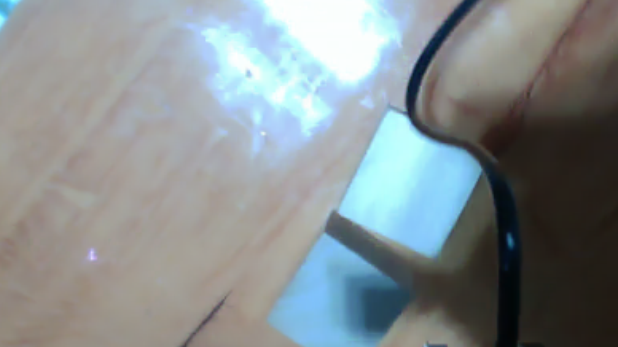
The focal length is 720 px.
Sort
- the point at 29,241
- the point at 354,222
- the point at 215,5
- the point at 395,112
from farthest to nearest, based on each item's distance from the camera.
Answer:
the point at 29,241
the point at 215,5
the point at 354,222
the point at 395,112

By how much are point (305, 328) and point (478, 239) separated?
0.102 metres

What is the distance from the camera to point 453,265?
358 millimetres

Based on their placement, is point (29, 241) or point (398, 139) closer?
point (398, 139)

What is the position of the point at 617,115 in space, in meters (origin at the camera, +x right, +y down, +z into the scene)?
(0.148, -0.028, 0.339)

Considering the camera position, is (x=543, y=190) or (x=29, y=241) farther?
(x=29, y=241)

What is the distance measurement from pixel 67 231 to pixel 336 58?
0.162 meters

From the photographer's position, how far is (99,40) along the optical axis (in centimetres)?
36.0

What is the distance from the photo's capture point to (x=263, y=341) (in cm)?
37.3

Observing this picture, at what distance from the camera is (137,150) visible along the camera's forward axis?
1.200ft

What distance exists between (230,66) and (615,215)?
7.99 inches

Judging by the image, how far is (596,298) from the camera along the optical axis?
35.3 cm

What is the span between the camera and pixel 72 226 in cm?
37.5

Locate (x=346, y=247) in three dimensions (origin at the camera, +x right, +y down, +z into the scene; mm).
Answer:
(16, 32, 309)

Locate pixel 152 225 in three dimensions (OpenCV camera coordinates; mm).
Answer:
(-79, 26, 370)

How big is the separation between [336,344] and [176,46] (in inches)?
6.37

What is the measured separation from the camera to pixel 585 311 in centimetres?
35.4

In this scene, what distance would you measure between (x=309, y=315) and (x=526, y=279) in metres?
0.117

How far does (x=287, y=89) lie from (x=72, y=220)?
128mm

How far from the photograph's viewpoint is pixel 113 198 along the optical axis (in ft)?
1.215

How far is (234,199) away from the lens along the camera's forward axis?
0.364 meters

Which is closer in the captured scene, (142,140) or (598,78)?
(598,78)

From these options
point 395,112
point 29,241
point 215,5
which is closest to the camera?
point 395,112
